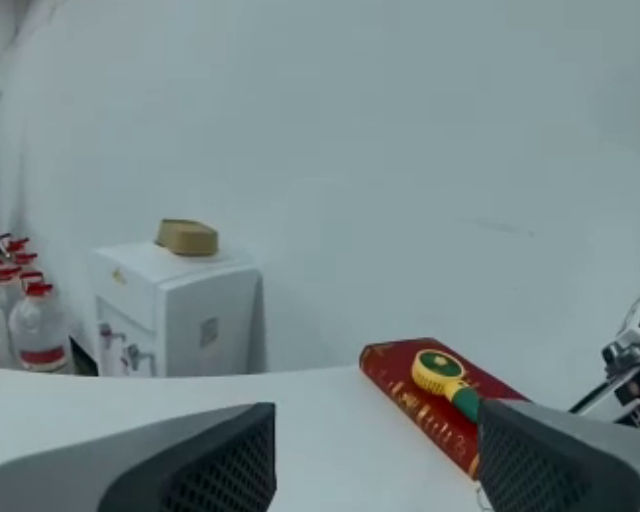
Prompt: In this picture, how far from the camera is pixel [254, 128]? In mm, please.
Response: approx. 760 mm

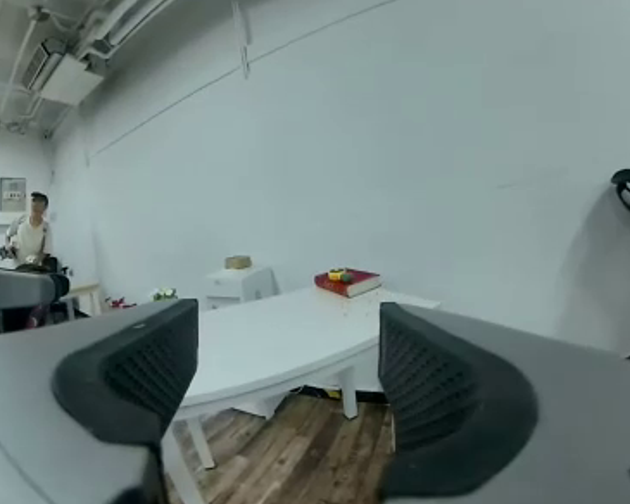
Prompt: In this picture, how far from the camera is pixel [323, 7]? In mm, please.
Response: approx. 1137 mm

